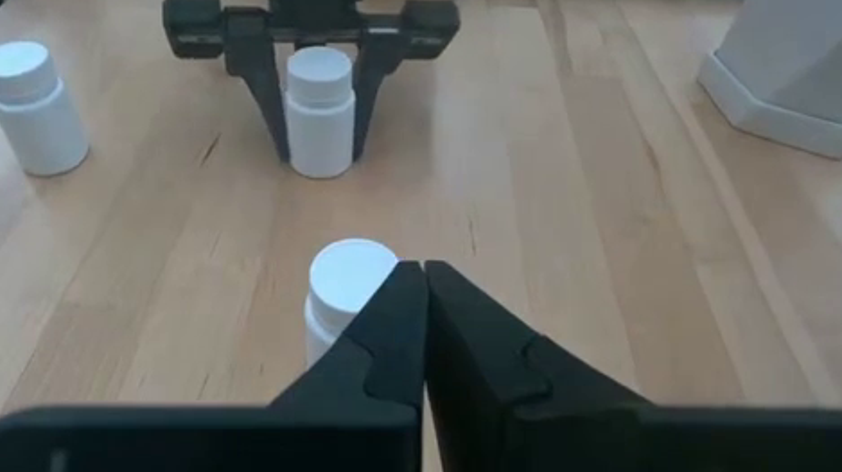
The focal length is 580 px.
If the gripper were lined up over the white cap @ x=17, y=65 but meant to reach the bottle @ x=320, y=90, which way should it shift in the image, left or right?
Right.

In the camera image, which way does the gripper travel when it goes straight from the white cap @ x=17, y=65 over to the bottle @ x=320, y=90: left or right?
Right.

